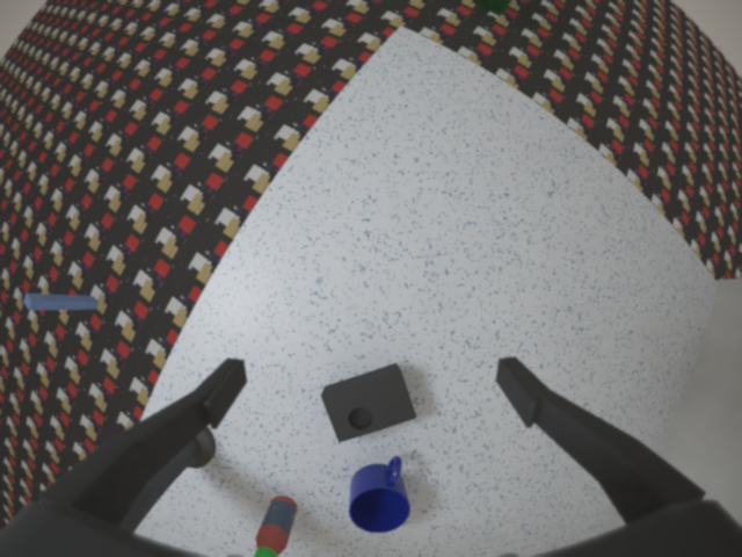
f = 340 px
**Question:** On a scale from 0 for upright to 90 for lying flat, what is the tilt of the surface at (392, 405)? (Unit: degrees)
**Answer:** 90

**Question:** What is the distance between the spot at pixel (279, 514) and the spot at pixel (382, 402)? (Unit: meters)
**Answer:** 0.237

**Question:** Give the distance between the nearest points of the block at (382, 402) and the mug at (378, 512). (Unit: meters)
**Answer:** 0.054

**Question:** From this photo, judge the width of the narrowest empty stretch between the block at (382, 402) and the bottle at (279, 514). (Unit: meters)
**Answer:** 0.154

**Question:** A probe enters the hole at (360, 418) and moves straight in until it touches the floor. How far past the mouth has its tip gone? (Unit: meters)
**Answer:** 0.015

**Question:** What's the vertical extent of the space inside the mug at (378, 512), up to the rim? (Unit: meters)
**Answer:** 0.070

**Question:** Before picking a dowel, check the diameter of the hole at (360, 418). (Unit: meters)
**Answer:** 0.032

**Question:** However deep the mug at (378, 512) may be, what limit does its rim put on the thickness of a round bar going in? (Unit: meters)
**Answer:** 0.081

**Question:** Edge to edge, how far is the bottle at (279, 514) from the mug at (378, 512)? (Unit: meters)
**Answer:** 0.093

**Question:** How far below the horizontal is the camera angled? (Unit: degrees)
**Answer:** 86

